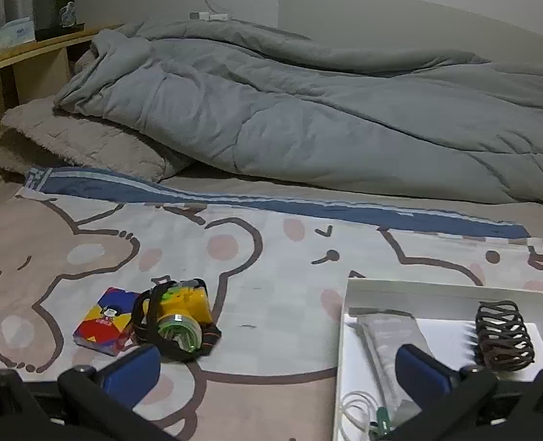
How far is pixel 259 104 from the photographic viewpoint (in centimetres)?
72.2

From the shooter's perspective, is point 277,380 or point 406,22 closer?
point 277,380

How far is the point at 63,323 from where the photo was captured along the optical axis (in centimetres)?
38.1

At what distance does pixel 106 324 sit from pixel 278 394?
209mm

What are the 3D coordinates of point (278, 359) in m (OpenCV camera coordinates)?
(0.007, 0.140, 0.349)

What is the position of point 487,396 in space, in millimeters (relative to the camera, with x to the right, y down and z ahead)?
(51, 40, 68)

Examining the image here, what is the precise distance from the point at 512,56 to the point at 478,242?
859mm

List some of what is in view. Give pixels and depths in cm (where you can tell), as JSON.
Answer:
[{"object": "small green clip", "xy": [382, 422], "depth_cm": 25.5}, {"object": "grey pouch", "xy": [387, 351]}, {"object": "white tray", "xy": [345, 358]}, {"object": "colourful card box", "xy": [107, 328], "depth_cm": 36.7}, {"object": "dark spiral hair clip", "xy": [504, 340], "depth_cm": 29.3}, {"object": "yellow headlamp", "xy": [176, 327], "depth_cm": 33.7}]

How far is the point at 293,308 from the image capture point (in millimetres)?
408

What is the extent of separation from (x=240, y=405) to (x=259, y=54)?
0.814m

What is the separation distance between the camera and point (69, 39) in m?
0.852

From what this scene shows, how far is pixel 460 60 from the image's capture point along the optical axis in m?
0.872

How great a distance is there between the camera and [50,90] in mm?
916

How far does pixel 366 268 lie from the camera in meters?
0.454

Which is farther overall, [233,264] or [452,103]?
[452,103]

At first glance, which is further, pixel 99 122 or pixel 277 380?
pixel 99 122

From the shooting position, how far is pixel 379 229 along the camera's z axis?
49.9cm

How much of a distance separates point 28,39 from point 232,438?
3.568 ft
